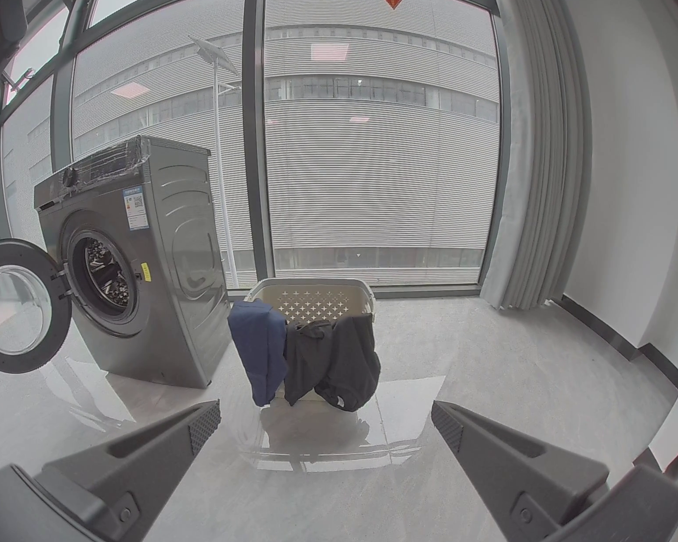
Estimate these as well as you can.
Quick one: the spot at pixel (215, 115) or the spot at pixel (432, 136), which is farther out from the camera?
The spot at pixel (432, 136).
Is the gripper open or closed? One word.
Open
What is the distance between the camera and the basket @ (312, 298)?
About 81.8 cm.
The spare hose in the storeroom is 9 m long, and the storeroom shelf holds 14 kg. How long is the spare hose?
The spare hose is 9 m long.
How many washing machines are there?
There is one washing machine.
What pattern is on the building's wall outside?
It has thin horizontal lines across it.
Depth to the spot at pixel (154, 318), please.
About 55.5 cm.
